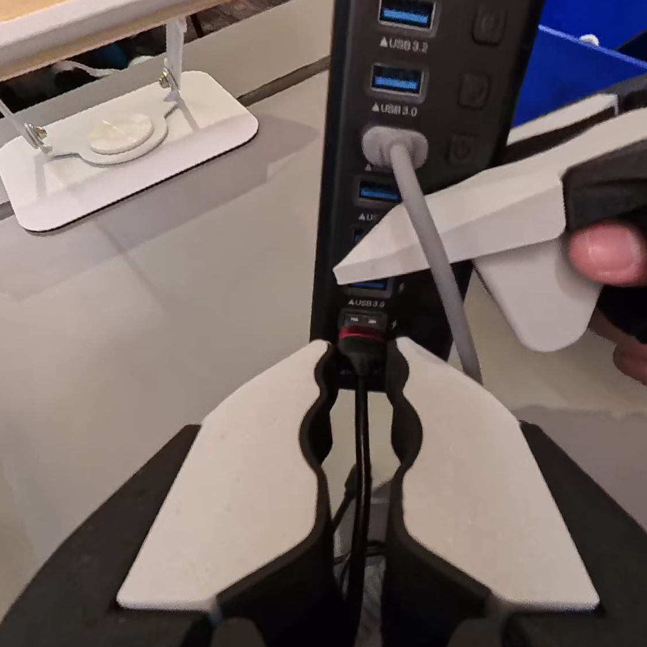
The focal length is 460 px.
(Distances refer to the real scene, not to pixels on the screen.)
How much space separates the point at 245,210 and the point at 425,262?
11.52 inches

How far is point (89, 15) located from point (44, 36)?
29 millimetres

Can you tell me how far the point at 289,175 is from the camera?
419 mm

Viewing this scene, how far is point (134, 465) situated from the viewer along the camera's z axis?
26.7 cm

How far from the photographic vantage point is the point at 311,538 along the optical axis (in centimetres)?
6.8

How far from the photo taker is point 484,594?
57 millimetres

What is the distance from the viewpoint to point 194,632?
0.06 meters

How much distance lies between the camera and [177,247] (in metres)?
0.38

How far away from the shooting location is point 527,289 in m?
0.13

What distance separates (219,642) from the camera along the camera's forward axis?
0.177 feet

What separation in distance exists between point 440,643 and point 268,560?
0.17 meters

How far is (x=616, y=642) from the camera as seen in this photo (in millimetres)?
50

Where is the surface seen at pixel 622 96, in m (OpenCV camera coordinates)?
(0.096, -0.070, 0.148)

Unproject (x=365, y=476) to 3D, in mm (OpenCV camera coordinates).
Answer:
(14, 48, 136)

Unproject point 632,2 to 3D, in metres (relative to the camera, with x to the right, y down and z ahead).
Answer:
(0.271, -0.272, 0.417)
